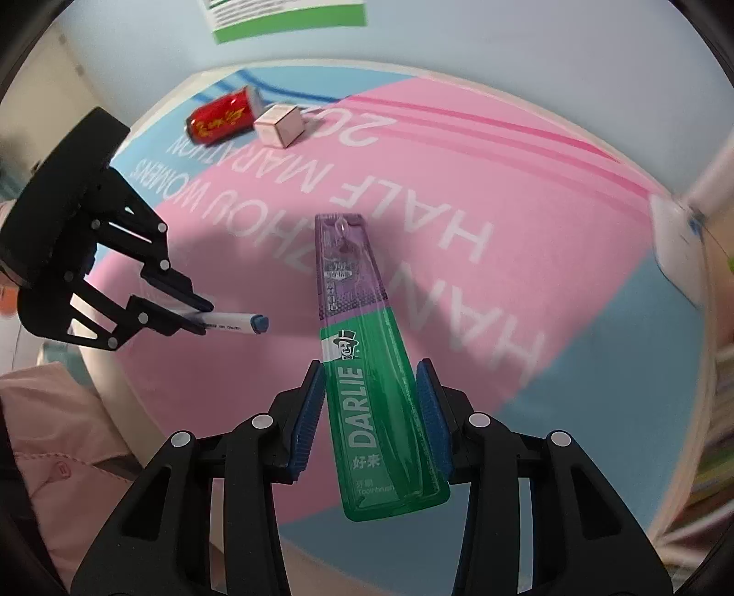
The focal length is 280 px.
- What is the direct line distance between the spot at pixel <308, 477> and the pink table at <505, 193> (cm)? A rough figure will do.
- Looks like 31 centimetres.
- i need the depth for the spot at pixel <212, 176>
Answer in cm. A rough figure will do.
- Estimated at 30 centimetres.
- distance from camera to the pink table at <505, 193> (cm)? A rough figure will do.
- Somewhere near 24 centimetres.
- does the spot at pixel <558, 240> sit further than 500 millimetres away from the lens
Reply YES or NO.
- NO.
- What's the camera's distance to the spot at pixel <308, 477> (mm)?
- It's about 175 millimetres away.
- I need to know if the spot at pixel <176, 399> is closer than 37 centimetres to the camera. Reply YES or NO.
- YES.
